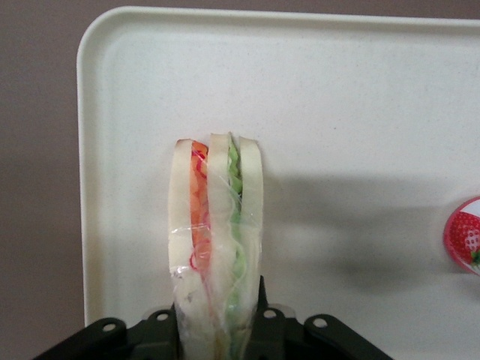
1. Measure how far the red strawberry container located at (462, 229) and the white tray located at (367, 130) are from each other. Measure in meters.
0.080 meters
